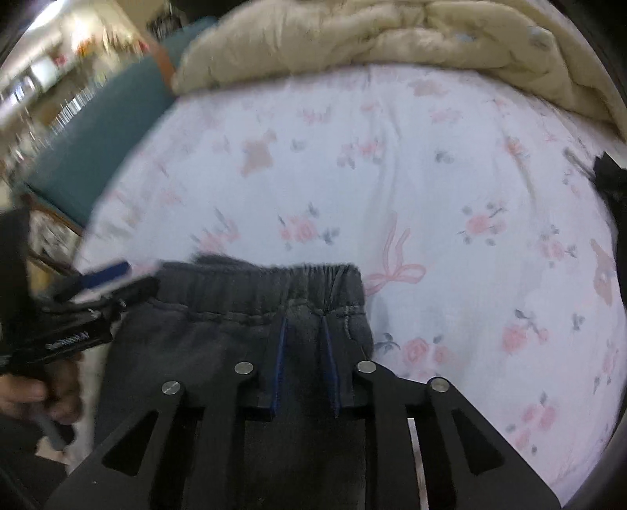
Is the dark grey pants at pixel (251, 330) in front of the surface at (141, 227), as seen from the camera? yes
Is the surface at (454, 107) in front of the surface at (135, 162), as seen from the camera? yes
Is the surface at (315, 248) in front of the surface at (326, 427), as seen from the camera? no
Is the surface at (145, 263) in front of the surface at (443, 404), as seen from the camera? no
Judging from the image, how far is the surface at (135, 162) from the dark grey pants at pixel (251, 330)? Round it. About 40 cm apart.
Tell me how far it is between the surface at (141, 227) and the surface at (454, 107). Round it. About 43 cm.
